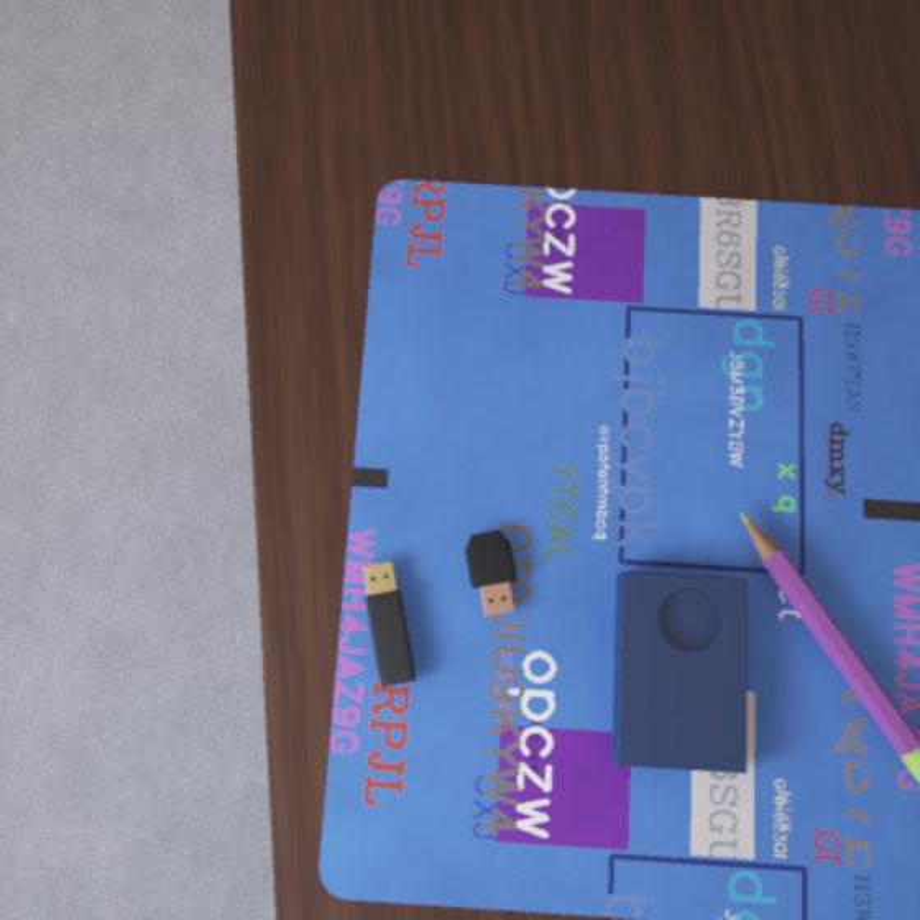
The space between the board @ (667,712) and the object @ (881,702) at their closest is 1.1 centimeters.
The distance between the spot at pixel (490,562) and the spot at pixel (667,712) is 9.0 centimeters.
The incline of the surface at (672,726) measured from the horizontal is 0 degrees.
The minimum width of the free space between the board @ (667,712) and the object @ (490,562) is 4.1 centimeters.
